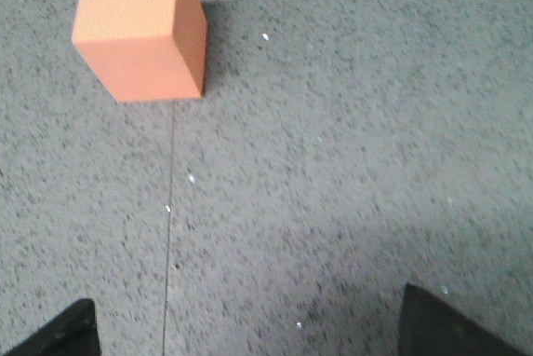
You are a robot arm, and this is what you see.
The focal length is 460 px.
Estimate the distance from the camera to the orange cube located at 139,36.
(A) 12 centimetres (B) 26 centimetres (C) 18 centimetres
B
For the orange cube located at 139,36, give the up-or-down offset from the gripper's boresight in the wrist image.
(A) 7 centimetres up (B) 7 centimetres down
A
How far should you strafe to line up with the orange cube located at 139,36?
(A) 6 centimetres to the left (B) 6 centimetres to the right
A
